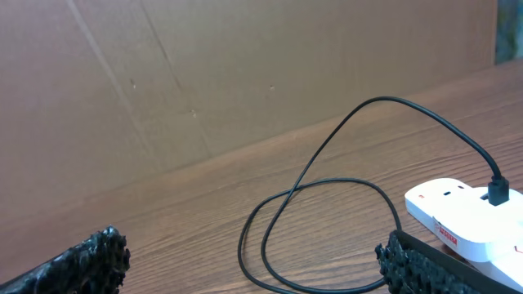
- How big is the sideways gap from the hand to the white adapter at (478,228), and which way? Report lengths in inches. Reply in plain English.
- The side offset from the fingertips to the white adapter at (478,228) works out to 6.9 inches to the right.
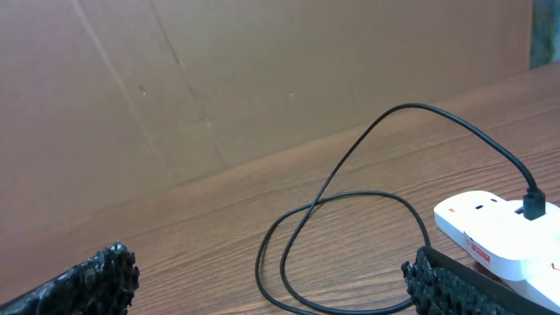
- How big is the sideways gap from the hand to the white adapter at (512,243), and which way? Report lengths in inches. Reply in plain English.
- The side offset from the fingertips to the white adapter at (512,243) works out to 7.0 inches to the right.
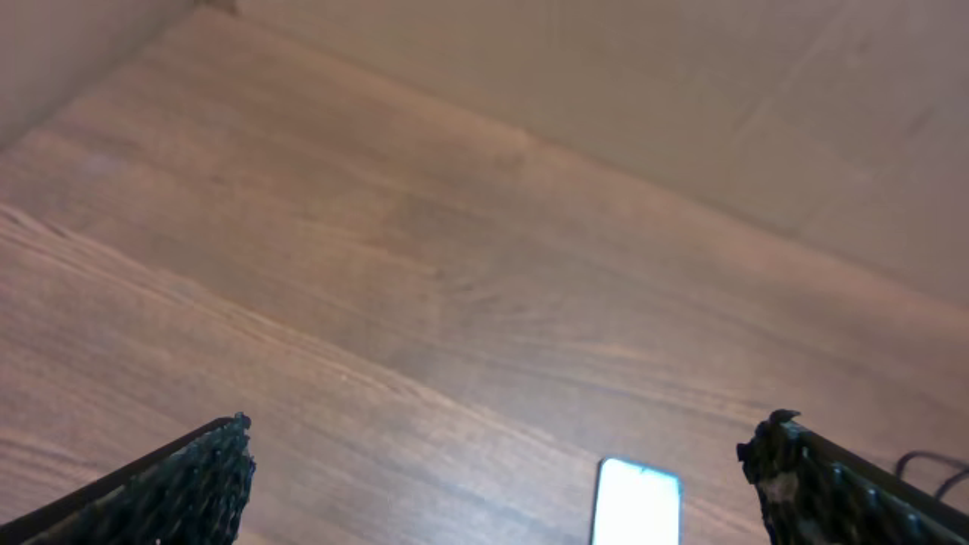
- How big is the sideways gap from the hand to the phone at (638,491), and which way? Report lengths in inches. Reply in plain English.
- The side offset from the fingertips to the phone at (638,491) works out to 5.4 inches to the right.
